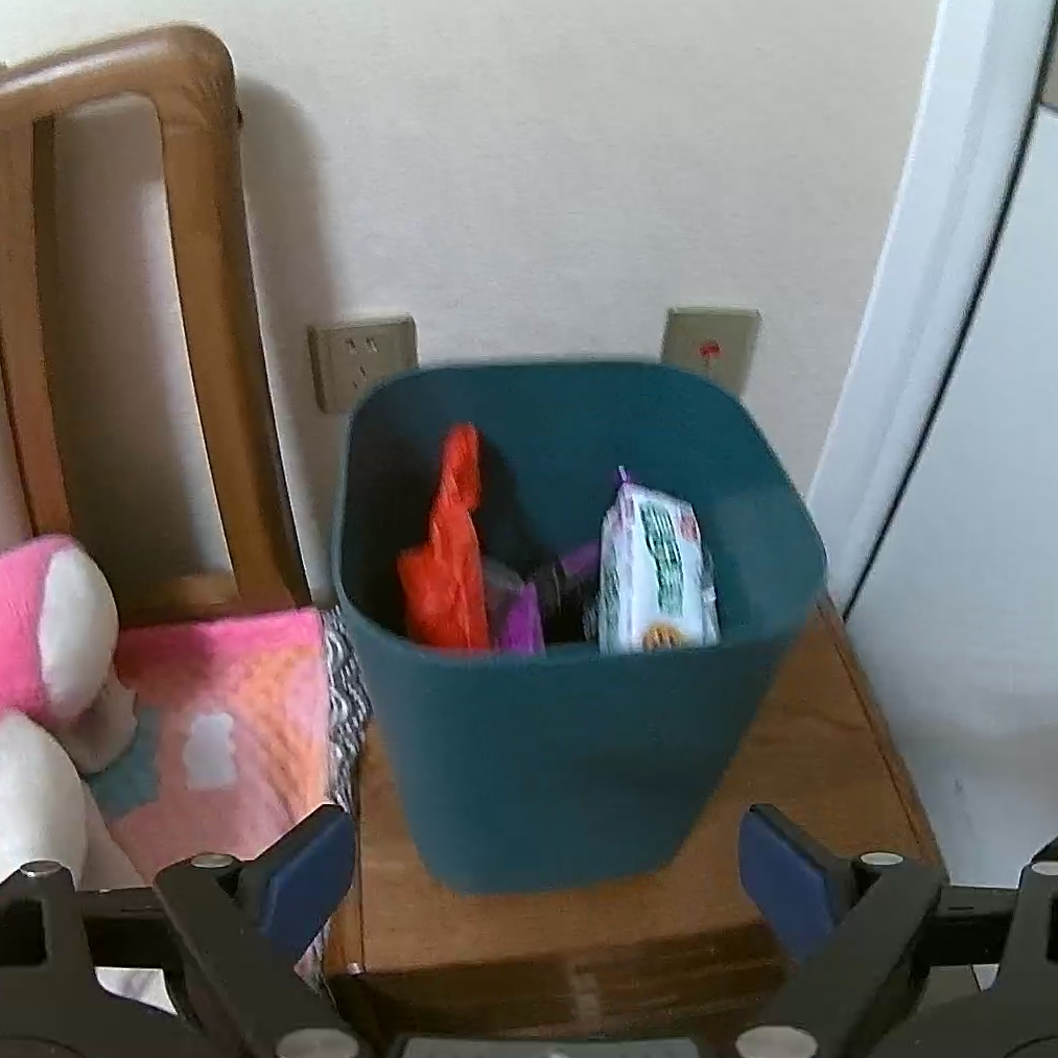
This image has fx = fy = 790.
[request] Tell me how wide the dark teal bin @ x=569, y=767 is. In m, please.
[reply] 0.203
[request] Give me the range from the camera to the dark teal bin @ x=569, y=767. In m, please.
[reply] 0.357
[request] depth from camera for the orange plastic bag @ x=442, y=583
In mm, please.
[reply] 402
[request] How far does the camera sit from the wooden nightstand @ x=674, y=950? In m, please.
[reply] 0.548
